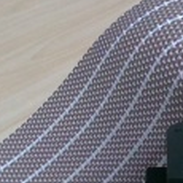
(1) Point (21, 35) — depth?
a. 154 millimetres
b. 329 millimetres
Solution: b
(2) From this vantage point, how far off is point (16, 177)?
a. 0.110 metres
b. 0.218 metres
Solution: b
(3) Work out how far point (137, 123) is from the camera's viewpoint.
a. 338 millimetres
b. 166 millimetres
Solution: b
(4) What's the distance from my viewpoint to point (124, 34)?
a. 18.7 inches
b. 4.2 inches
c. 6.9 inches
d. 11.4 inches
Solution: c
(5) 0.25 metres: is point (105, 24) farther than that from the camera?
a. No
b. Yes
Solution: b
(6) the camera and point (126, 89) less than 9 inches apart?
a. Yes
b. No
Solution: a
